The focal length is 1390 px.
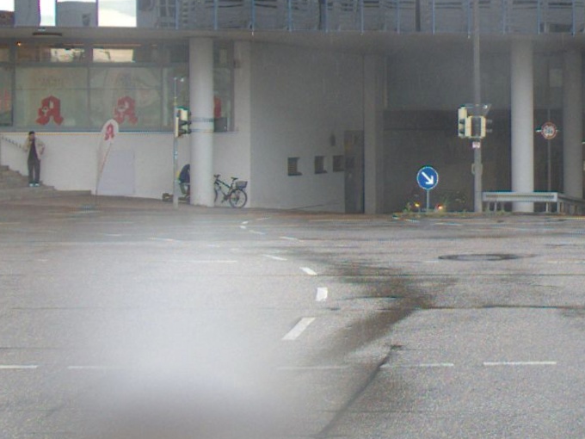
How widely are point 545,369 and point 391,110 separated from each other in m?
54.9

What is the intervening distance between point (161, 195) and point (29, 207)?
653 cm

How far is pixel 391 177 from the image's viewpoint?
6300 centimetres

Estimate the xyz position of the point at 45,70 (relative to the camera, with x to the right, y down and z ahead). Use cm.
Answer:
(-837, -490, 4912)

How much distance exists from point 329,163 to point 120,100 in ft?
34.4

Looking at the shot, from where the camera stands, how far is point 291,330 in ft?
38.2

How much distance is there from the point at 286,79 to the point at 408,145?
1344 centimetres

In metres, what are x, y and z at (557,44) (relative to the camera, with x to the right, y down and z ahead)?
(10.13, -6.36, 52.41)

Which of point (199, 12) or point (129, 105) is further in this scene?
point (129, 105)

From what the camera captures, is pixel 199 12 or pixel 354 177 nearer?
pixel 199 12

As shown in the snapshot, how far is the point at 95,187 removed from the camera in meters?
49.4

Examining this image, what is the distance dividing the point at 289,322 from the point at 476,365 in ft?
10.4

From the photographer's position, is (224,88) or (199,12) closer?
(199,12)

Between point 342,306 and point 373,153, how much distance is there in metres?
47.0

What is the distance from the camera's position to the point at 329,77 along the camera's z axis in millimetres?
56530

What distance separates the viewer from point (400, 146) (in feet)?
210

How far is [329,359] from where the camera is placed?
9960 millimetres

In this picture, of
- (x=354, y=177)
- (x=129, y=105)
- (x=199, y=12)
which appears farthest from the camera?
(x=354, y=177)

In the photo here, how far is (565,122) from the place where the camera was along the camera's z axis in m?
56.4

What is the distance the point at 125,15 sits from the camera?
145ft

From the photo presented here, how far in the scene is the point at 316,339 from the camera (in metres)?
11.2

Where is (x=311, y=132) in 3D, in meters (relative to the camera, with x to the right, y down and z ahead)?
(0.76, -3.28, 55.03)

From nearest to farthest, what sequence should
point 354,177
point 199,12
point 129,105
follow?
point 199,12 < point 129,105 < point 354,177
